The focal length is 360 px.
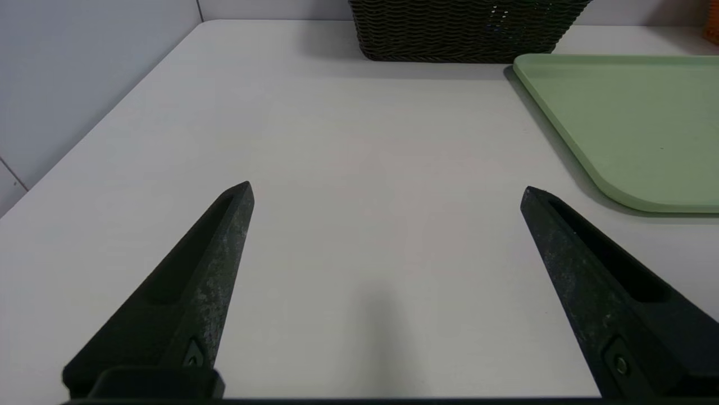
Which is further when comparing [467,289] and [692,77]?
[692,77]

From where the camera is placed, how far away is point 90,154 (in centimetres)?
30.3

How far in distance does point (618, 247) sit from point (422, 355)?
11.6cm

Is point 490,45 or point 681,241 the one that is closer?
point 681,241

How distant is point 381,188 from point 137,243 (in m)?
0.169

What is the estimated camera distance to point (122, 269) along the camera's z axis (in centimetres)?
21.7

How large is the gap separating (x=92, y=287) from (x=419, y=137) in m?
0.261

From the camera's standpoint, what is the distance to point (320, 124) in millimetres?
340

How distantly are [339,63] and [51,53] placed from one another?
27.6 centimetres

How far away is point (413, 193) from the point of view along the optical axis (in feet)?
0.876

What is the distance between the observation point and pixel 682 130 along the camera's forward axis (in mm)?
326

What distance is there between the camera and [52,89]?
0.971 feet

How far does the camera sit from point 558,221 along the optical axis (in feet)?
0.331

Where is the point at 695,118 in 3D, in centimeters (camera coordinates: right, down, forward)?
(32.0, -8.2, 34.1)

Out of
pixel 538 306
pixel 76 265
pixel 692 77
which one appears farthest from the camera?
pixel 692 77

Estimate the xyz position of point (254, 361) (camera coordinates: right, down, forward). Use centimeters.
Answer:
(-5.1, 7.7, 17.7)

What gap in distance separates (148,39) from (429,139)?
0.359 metres

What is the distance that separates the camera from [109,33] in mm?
361

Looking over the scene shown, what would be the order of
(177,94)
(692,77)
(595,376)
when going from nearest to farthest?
(595,376)
(177,94)
(692,77)

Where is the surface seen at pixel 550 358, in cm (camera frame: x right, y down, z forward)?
(9.5, 7.6, 17.8)

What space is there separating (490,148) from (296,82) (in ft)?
0.735

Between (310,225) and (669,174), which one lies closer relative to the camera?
(310,225)

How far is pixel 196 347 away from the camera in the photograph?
77 mm
